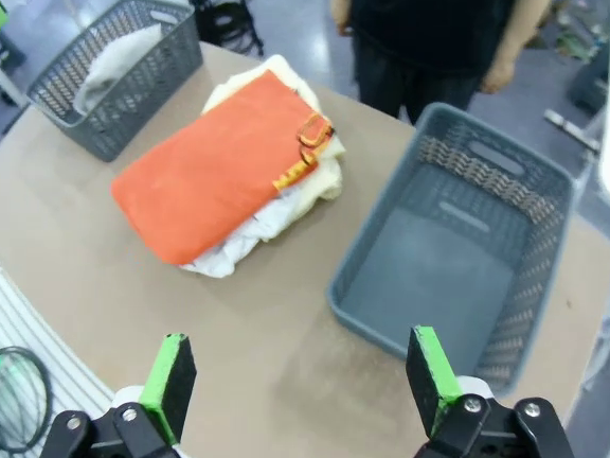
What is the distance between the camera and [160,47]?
56.2 cm

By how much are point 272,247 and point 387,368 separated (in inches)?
8.88

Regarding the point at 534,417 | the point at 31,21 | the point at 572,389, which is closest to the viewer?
the point at 534,417

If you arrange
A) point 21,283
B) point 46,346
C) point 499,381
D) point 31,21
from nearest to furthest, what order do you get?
1. point 499,381
2. point 21,283
3. point 46,346
4. point 31,21

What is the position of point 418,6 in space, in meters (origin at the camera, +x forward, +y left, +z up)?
(0.618, -0.210, 0.418)

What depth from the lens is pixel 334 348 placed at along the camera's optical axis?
47.9 cm

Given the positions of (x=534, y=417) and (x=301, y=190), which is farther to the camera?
(x=301, y=190)

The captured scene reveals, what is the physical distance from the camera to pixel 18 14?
255.0 centimetres

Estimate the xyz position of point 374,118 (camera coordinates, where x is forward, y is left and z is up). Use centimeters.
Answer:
(61.3, -11.4, 18.3)

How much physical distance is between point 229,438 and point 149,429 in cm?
42.3

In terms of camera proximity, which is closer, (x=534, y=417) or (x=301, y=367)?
(x=534, y=417)

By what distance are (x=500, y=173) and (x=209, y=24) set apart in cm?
190.5

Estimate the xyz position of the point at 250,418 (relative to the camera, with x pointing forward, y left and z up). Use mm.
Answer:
(450, 71, -241)

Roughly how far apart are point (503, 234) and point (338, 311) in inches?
12.05

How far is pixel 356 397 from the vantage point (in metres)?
0.453

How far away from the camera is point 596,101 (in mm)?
1608

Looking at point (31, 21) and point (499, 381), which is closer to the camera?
point (499, 381)

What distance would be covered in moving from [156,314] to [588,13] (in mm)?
3449

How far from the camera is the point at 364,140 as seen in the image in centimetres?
59.7

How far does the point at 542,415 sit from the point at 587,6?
3.568 metres

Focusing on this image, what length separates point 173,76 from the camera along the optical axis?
63.7 centimetres

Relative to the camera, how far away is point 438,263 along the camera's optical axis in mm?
508

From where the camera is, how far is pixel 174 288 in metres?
0.522
